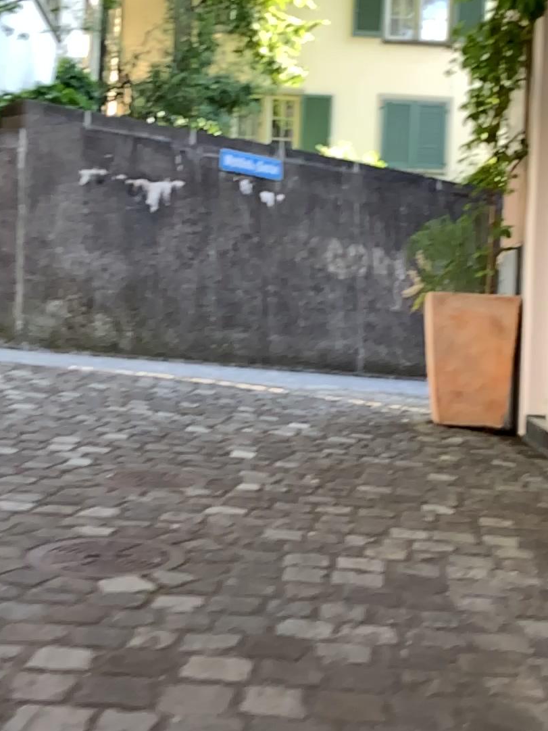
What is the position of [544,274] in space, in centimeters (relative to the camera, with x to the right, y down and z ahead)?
(125, -42, 487)

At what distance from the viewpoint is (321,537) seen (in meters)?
2.38

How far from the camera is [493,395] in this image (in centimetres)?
496

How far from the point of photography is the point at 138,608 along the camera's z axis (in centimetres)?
183

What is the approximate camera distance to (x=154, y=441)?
3589mm

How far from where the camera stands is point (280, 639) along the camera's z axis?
1709 millimetres

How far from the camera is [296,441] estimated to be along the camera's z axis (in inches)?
147

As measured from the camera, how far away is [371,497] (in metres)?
2.86

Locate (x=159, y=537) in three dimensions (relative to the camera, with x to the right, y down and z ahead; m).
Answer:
(-0.24, 0.36, 2.31)

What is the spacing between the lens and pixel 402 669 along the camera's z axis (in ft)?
5.24

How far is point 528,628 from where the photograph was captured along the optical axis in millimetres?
1800
